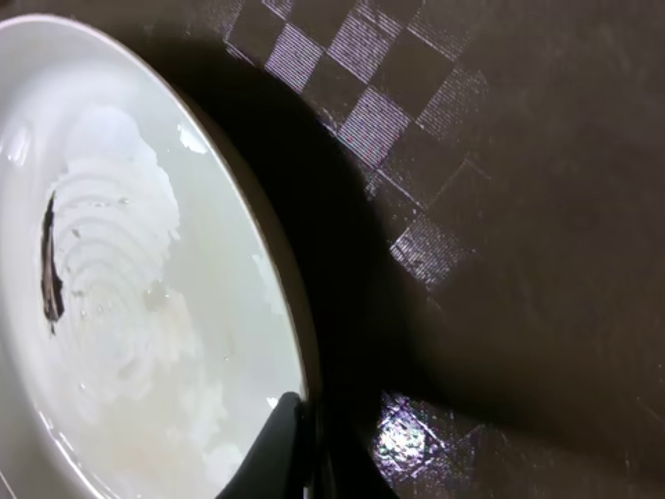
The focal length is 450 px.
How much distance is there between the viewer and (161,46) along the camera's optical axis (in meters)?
0.12

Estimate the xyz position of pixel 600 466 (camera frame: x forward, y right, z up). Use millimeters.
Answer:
(87, 51, -41)

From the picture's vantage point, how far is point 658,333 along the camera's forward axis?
0.260 feet

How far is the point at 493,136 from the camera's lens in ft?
0.28

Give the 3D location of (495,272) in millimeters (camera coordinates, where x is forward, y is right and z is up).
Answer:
(90, 32, -4)

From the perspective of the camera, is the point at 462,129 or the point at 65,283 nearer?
the point at 462,129

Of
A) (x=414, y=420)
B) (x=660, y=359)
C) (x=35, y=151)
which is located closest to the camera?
(x=660, y=359)

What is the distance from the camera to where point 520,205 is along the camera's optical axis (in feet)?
0.28

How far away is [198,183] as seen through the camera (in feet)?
0.38

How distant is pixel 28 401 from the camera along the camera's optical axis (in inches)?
7.26

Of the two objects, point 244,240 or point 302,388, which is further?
point 244,240

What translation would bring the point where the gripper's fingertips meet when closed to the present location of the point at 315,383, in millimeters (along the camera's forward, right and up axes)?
(-1, 2, 7)

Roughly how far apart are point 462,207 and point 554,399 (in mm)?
41

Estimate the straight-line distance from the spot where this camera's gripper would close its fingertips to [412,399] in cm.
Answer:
2.5

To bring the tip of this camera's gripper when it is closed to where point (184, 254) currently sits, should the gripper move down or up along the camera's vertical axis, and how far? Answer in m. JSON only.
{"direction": "up", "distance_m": 0.033}

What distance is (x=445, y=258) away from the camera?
3.73 inches

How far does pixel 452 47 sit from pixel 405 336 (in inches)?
2.38

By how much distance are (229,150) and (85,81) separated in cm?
5.8

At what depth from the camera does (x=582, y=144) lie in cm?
8.0

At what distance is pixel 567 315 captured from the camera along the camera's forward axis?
3.37 inches

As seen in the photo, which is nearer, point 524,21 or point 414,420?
point 524,21

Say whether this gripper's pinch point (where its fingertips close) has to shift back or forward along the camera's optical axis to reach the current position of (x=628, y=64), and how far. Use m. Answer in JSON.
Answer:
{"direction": "back", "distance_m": 0.020}

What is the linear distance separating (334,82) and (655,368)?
0.270ft

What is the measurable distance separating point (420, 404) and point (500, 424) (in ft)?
0.06

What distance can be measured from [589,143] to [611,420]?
0.05 m

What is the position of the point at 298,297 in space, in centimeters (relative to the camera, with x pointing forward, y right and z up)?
(10.2, -0.8, -1.1)

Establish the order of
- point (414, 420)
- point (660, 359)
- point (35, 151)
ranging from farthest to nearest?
point (35, 151)
point (414, 420)
point (660, 359)
